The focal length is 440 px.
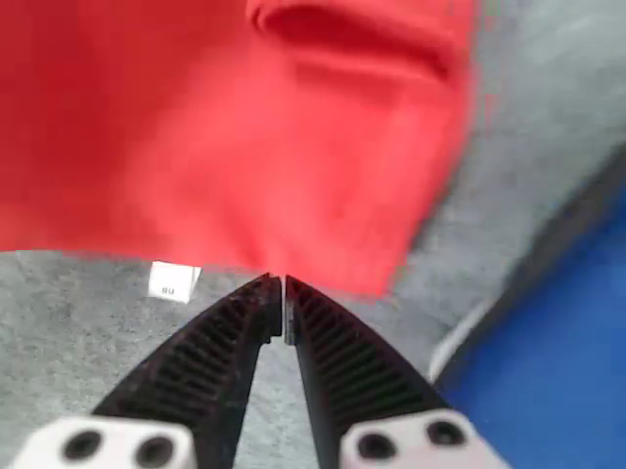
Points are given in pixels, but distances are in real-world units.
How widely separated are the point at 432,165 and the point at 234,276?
93 millimetres

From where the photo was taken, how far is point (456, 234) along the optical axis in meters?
0.18

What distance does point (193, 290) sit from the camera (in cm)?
19.5

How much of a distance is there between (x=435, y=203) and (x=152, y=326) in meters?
0.14

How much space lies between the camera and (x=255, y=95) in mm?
159

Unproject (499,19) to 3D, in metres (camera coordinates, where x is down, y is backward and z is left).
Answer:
(-0.069, -0.146, -0.063)

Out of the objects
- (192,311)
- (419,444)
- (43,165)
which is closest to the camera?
(419,444)

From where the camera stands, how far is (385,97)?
0.516 ft

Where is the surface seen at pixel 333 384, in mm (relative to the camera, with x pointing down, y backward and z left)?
(32, -91, -5)

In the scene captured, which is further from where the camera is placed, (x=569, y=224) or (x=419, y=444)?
(x=569, y=224)

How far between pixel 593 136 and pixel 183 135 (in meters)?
0.15

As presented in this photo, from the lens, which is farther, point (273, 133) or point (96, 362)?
point (96, 362)

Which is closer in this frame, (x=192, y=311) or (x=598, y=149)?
(x=598, y=149)

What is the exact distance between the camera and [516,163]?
0.544ft

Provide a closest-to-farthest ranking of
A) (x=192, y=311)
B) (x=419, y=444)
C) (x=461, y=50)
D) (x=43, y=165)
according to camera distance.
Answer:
(x=419, y=444), (x=461, y=50), (x=43, y=165), (x=192, y=311)

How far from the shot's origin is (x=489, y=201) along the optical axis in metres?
0.17

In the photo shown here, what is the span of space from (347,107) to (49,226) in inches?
5.03

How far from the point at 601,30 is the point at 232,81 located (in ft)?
0.41

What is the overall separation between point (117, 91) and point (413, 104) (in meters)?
0.10

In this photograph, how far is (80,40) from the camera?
0.15m

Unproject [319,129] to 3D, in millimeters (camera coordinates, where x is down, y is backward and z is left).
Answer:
(-37, -163, -4)

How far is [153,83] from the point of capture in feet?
0.52

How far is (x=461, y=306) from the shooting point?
0.636ft
